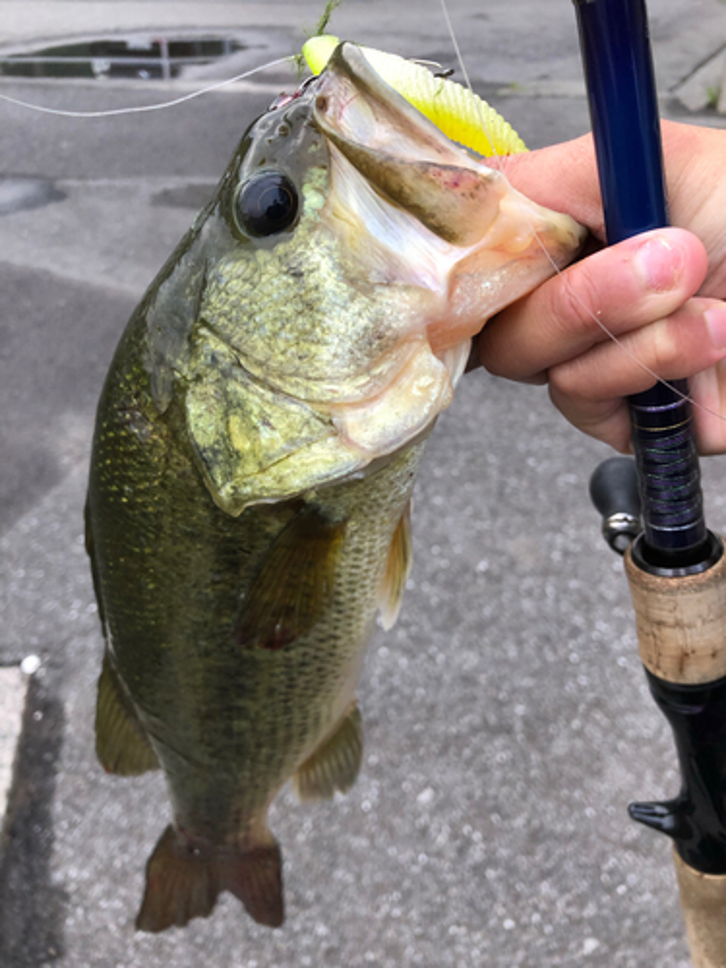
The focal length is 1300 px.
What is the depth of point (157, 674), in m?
0.559
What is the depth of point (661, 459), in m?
0.438
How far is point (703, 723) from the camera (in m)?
0.469
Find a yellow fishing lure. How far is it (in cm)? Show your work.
Pixel: (432, 99)
Edge pixels: (312, 37), (525, 148)
Size in the image = sqrt((525 - 312)^2 + (148 - 37)^2) = 240 px
Physical size: about 7.5 cm
Depth = focal length * physical size / size in the image = 1300 * 7.5 / 240 = 40.6 cm
